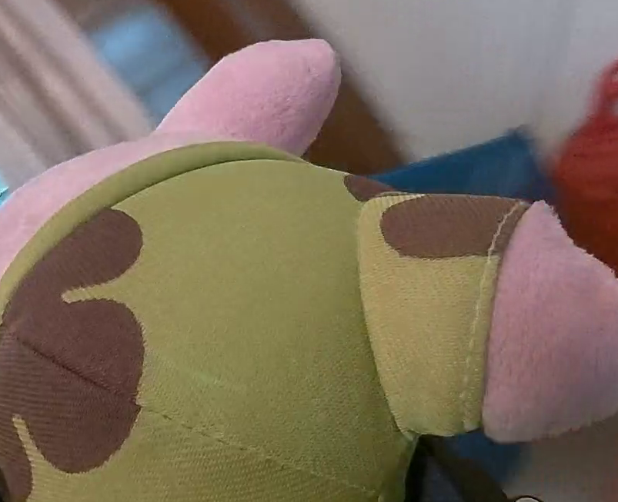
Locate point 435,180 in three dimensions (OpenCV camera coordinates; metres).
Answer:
(0.162, -0.087, 0.578)

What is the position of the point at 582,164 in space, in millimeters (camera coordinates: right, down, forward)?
(308, -95, 457)

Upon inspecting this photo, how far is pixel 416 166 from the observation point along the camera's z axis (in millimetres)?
587

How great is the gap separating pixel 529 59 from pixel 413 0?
0.175 m

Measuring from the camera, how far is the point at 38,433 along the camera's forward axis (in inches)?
2.87

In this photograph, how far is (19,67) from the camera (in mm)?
1252

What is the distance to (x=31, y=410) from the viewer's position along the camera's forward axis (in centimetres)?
7.4

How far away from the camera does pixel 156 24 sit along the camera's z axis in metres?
0.714

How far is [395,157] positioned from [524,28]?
1.018ft

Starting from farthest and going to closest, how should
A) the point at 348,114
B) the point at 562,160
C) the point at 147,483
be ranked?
the point at 348,114, the point at 562,160, the point at 147,483

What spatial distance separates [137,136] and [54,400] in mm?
1515

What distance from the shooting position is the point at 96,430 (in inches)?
2.82

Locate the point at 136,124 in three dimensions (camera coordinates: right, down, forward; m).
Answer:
(-0.532, -0.411, 1.398)

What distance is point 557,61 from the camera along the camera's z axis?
513 mm

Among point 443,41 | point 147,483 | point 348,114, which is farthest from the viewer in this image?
point 348,114

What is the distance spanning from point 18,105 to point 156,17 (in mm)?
812

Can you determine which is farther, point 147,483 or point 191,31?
point 191,31

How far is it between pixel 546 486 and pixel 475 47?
53.5 centimetres

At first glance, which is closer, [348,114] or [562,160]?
[562,160]

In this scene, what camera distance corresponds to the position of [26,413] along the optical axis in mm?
74

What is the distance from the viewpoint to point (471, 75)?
2.013 ft

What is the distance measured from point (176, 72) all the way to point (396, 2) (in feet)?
1.324
